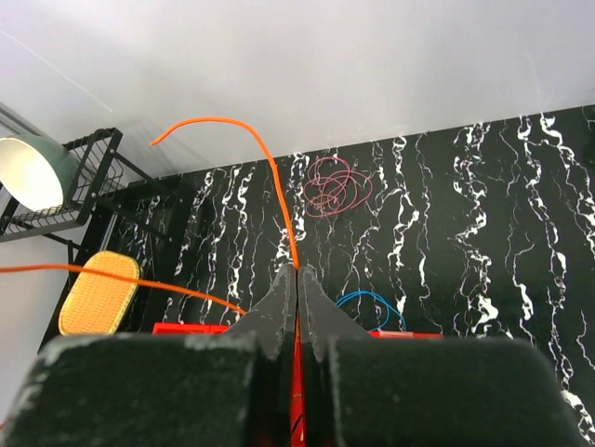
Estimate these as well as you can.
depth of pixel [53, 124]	79 cm
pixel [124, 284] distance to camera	76 cm
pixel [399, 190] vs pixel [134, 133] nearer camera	pixel [399, 190]
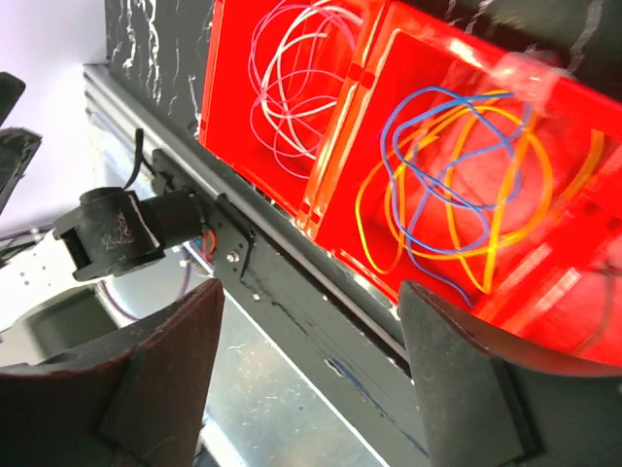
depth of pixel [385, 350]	35 cm
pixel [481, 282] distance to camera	26 cm
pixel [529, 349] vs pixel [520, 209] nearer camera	pixel [529, 349]
